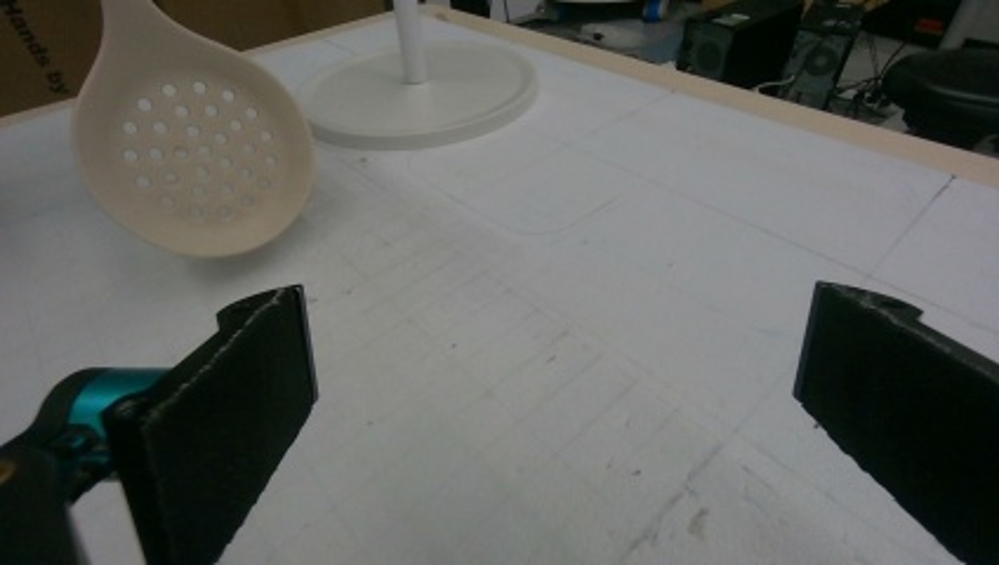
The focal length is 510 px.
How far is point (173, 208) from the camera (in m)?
0.26
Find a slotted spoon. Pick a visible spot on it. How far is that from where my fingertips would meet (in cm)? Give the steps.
Where the fingertips would meet: pixel (539, 311), depth ≈ 11.2 cm
Slotted spoon: pixel (192, 142), depth ≈ 25.4 cm
Ahead = object depth - fingertip depth = 25.4 - 11.2 = 14.2 cm
Right of the fingertips ≈ -16.2 cm
Down from the fingertips ≈ -7.6 cm
Distance = sqrt(ahead^2 + right^2 + down^2) = sqrt(14.2^2 + (-16.2)^2 + (-7.6)^2) = 22.8 cm
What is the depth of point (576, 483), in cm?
18.2
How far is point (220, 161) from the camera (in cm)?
26.4
